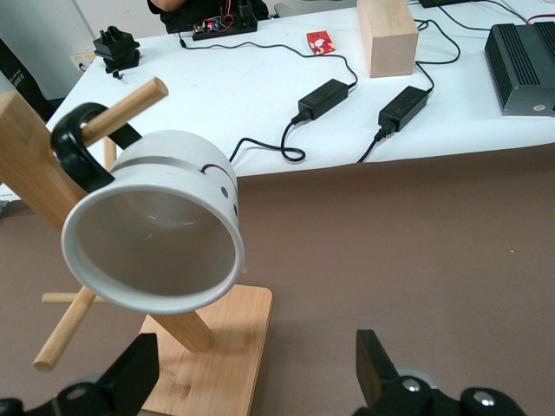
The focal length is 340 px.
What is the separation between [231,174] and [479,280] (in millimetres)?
358

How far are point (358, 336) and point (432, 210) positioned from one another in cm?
40.6

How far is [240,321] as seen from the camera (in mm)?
415

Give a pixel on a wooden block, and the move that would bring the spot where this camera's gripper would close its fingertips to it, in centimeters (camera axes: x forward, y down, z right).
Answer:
[388,35], offset (52.0, -42.5, 23.2)

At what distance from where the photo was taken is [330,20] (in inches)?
38.28

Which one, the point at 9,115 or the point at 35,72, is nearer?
the point at 9,115

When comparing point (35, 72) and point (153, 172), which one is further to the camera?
point (35, 72)

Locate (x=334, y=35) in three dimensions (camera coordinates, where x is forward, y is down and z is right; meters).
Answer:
(0.906, -0.478, 0.147)

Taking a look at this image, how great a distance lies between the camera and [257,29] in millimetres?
991

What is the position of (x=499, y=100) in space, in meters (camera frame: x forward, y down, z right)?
(0.642, -0.214, 0.422)

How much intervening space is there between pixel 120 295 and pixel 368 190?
0.419 m

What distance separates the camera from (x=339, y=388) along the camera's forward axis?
362mm

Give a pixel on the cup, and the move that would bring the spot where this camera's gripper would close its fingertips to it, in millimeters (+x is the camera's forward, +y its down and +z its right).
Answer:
(160, 234), offset (67, -47, -72)

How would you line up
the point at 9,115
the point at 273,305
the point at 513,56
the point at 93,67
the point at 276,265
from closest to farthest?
the point at 9,115 → the point at 273,305 → the point at 276,265 → the point at 513,56 → the point at 93,67

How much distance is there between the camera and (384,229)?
0.486 meters

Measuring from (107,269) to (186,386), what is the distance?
0.236 metres

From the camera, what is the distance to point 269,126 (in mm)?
685

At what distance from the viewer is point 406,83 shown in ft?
2.378

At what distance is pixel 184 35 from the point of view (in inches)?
40.50
